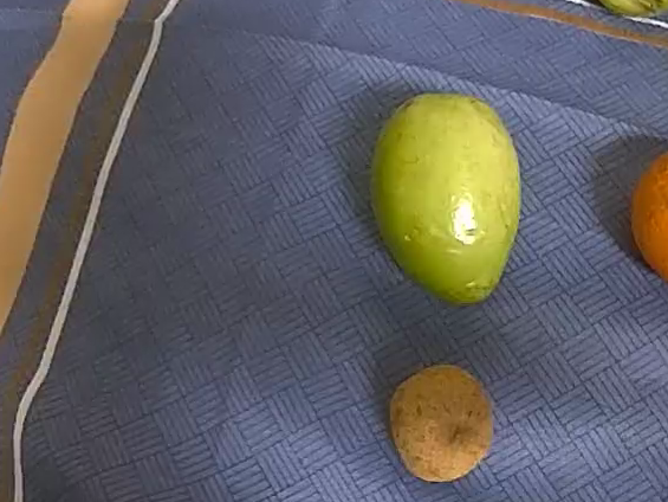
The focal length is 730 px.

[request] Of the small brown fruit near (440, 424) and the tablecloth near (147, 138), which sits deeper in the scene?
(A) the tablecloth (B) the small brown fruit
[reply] (A)
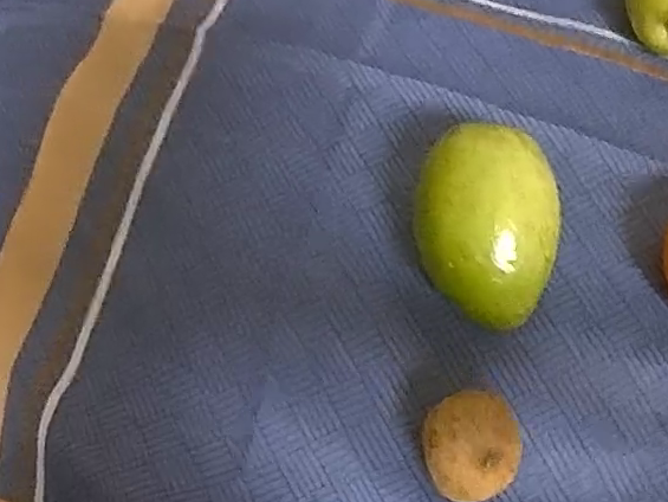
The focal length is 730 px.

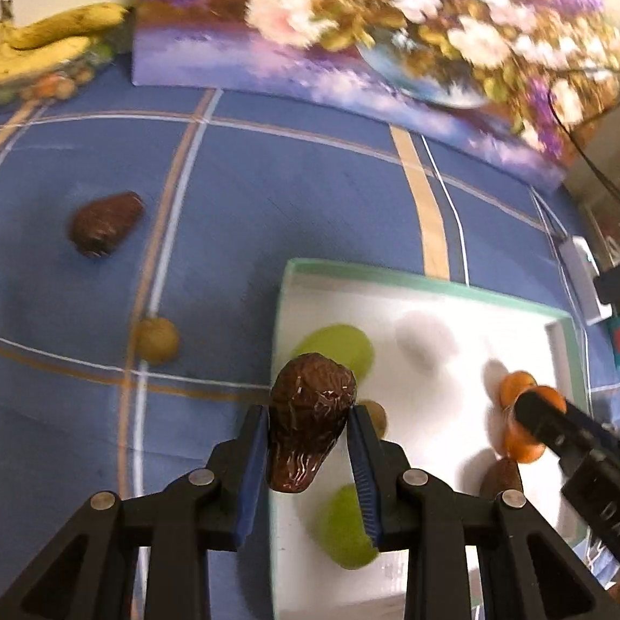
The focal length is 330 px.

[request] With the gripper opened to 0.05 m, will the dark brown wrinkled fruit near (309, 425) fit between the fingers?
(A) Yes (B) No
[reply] (A)
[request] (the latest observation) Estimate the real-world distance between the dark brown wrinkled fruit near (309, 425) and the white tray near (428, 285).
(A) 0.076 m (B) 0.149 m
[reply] (B)
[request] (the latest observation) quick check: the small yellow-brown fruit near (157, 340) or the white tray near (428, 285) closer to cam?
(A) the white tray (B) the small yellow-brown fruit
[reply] (B)
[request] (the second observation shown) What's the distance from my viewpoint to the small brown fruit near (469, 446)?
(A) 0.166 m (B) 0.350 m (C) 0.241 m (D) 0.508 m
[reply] (A)
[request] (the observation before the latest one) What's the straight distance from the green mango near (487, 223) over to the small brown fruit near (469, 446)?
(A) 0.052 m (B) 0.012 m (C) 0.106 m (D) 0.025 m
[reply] (A)
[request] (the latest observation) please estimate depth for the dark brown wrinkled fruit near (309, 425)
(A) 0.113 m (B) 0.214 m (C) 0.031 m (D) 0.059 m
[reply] (A)
